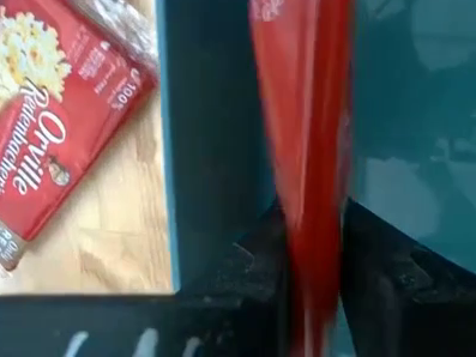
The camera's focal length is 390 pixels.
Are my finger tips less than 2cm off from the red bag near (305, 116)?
no

